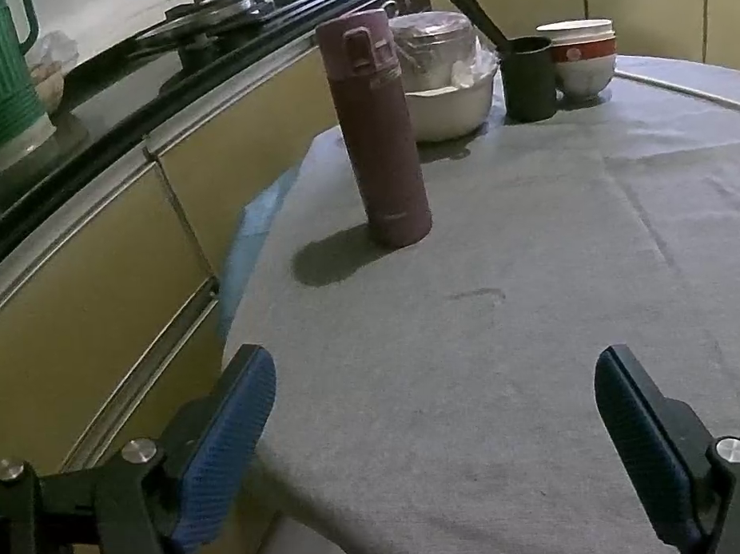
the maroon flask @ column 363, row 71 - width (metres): 0.061
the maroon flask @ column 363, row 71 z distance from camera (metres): 0.382
